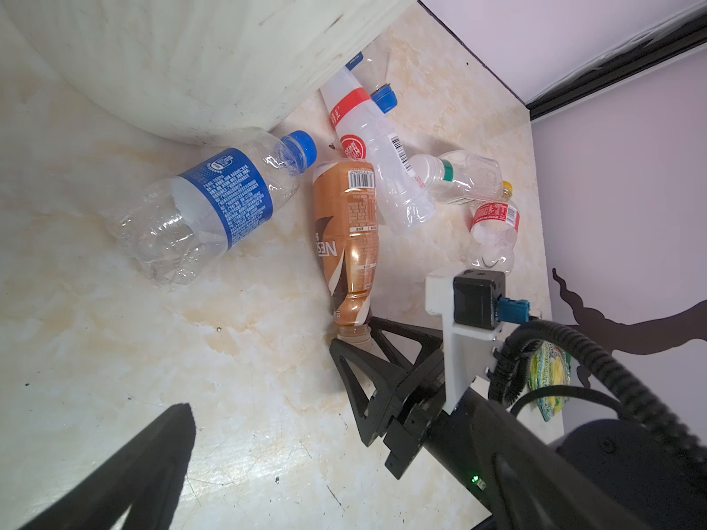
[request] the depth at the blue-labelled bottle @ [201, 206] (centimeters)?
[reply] approximately 16.8 cm
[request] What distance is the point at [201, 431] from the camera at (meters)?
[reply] approximately 0.209 m
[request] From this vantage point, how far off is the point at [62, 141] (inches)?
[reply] approximately 6.7 in
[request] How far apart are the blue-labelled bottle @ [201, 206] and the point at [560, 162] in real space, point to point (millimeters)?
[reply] approximately 826 mm
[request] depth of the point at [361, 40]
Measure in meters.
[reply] approximately 0.161 m
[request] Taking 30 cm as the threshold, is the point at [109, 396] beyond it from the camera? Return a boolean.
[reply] false
